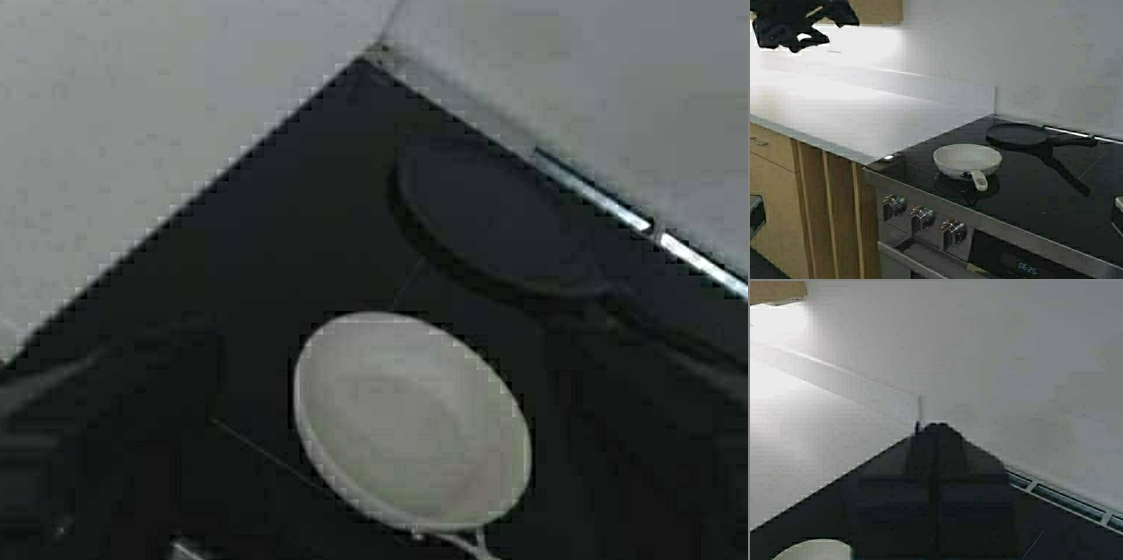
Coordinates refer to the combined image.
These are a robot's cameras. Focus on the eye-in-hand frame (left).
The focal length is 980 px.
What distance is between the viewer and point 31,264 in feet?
2.12

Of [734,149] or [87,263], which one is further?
[734,149]

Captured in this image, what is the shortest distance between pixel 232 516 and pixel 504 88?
647 mm

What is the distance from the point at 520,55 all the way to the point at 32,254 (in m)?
0.58

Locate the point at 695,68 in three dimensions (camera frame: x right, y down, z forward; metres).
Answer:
(0.321, -0.212, 0.979)

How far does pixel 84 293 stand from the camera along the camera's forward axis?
644mm

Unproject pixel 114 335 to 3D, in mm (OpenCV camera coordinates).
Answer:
(-163, 35, 622)

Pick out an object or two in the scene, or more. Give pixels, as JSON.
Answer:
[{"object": "pan", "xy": [412, 421]}]

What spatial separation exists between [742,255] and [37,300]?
2.462ft

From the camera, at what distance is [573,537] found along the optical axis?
65.2 cm

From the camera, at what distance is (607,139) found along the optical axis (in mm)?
1049

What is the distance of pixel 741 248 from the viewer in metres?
1.05

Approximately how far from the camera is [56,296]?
0.63m

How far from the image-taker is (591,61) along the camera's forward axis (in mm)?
1015

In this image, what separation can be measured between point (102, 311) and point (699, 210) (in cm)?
67.4

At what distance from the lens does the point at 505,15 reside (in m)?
1.02
